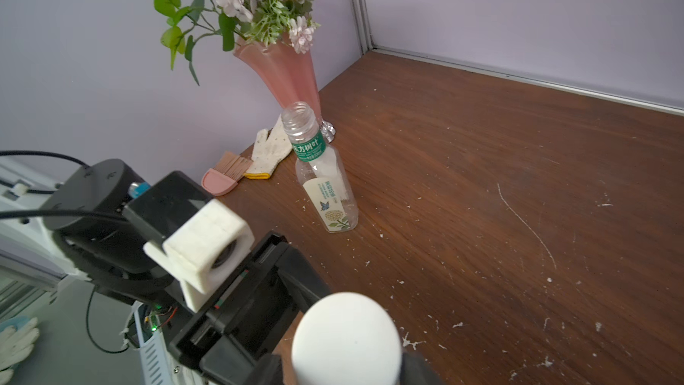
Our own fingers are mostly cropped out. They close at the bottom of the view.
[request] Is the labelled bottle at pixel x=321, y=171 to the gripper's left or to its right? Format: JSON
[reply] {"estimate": "left"}
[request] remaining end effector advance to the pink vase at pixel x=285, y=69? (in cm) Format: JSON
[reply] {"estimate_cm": 42.7}
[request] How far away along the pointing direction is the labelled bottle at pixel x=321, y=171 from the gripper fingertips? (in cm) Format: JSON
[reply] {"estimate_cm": 27.3}
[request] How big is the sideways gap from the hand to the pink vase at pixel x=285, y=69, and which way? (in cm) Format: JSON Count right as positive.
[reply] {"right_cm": -7.9}
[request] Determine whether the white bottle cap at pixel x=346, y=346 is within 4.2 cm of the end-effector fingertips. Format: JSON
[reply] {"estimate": true}
